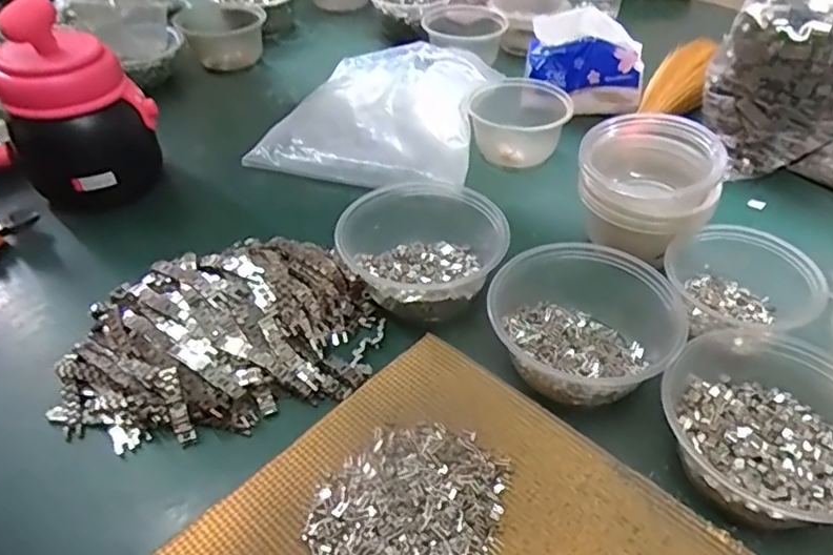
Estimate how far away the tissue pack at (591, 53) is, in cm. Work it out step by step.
Edge pixels: (525, 63), (644, 63)
Actual span: about 14.3 cm
Span in pixels = 644 - 525 = 119 px
Focal length: about 610 px
Depth = focal length * actual span / span in pixels = 610 * 14.3 / 119 = 73.3 cm
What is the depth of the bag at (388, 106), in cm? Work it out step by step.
Edge pixels: (250, 150), (463, 185)
Actual span: about 25.5 cm
Span in pixels = sqrt((463 - 250)^2 + (185 - 150)^2) = 216 px
Depth = focal length * actual span / span in pixels = 610 * 25.5 / 216 = 72.0 cm
